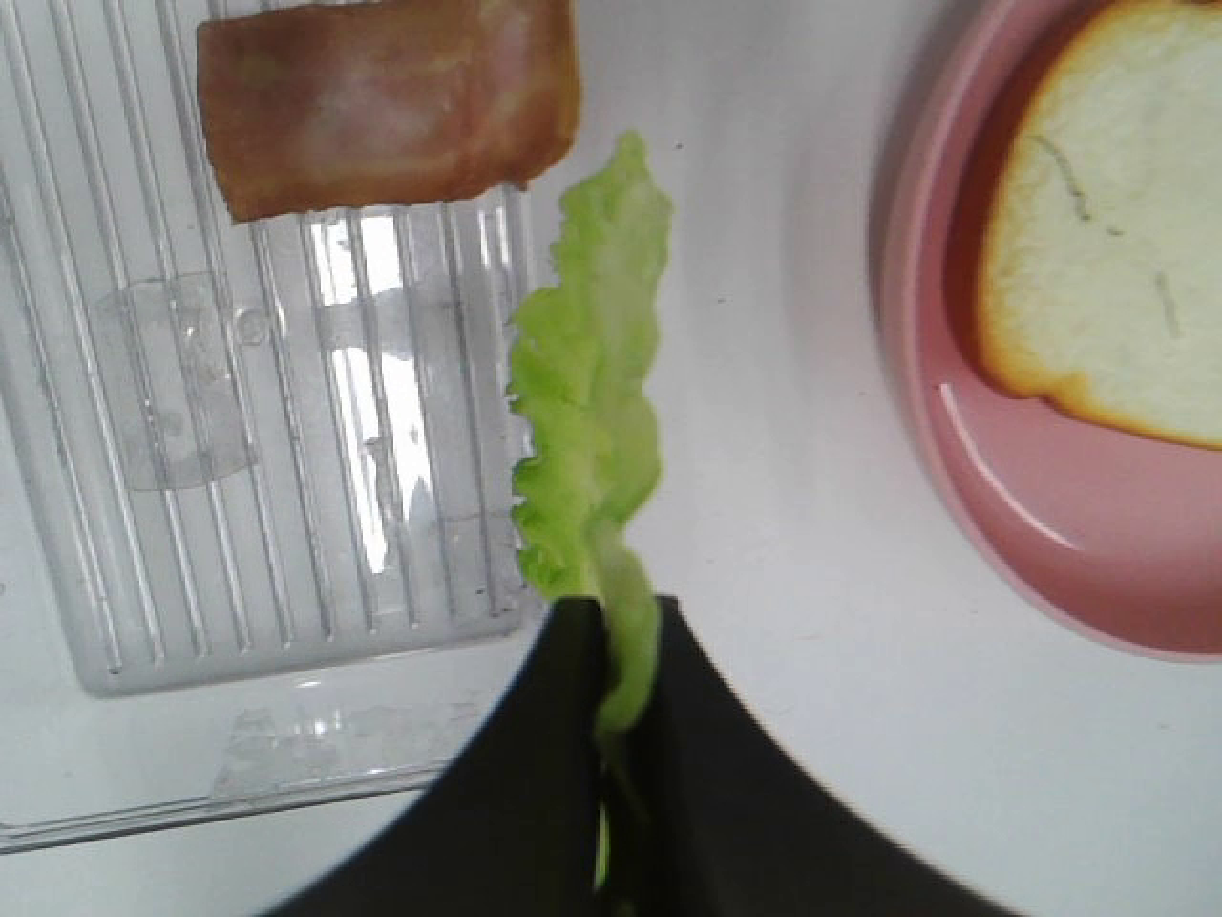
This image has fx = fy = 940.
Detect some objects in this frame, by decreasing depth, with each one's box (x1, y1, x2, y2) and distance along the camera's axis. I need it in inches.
- pink plate: [880, 0, 1222, 659], 10.5 in
- clear plastic tray: [0, 0, 537, 852], 9.5 in
- bread slice: [976, 0, 1222, 449], 8.9 in
- bacon slice: [197, 0, 580, 222], 8.2 in

